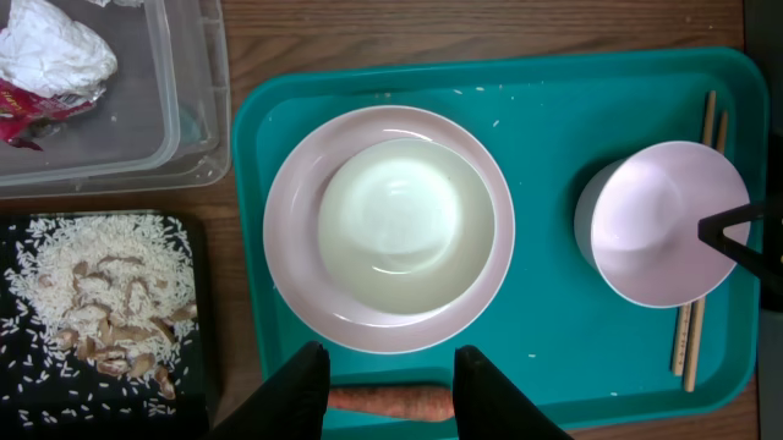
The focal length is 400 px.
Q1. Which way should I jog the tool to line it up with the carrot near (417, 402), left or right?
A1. right

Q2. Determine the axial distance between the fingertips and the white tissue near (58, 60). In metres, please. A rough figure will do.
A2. 0.20 metres

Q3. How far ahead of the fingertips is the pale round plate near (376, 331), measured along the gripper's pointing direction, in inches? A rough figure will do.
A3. 7 inches

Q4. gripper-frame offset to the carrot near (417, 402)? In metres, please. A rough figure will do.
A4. 0.02 metres right, 0.20 metres down and 0.15 metres forward

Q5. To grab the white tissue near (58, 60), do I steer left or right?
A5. left

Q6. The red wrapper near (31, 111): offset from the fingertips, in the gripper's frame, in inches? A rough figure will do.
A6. 9 inches left, 1 inch up and 7 inches forward

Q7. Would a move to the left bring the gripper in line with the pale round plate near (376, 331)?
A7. yes

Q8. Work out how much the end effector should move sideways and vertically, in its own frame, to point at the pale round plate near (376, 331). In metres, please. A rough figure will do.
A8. 0.01 metres left and 0.14 metres down

